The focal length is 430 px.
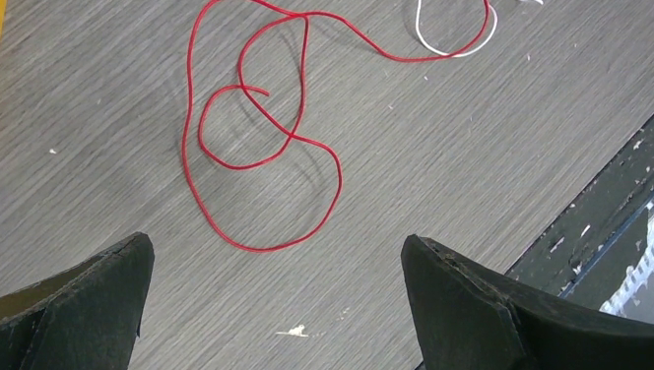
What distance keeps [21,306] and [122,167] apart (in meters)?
0.17

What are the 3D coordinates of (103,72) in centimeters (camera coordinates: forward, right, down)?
(22.2, -12.2, -6.2)

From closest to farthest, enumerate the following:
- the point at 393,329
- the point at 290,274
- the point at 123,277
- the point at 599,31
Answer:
the point at 123,277 → the point at 290,274 → the point at 393,329 → the point at 599,31

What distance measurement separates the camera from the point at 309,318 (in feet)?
0.96

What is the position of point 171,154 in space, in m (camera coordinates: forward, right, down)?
(0.242, -0.091, -0.018)

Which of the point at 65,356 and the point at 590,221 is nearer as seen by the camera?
the point at 65,356

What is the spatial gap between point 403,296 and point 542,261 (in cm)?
13.7

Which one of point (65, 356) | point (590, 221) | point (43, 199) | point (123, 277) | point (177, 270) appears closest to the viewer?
point (65, 356)

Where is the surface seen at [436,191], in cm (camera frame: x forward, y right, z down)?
(32.2, 8.0, 0.5)

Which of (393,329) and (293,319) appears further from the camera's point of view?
(393,329)

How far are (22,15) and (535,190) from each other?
1.220 ft

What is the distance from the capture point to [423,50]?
30.2cm

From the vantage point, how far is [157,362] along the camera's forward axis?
0.25 meters

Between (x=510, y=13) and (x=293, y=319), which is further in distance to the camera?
(x=510, y=13)

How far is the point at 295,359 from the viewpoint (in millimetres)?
293

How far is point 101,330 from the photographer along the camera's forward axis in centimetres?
10.0

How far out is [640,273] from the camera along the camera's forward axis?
0.42m

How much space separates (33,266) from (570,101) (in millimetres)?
404

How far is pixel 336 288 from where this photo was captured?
29.8cm

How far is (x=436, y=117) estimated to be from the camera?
31.3 cm

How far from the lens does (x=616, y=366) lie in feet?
0.19

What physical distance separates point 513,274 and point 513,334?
1.015 ft

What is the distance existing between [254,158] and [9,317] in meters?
0.20
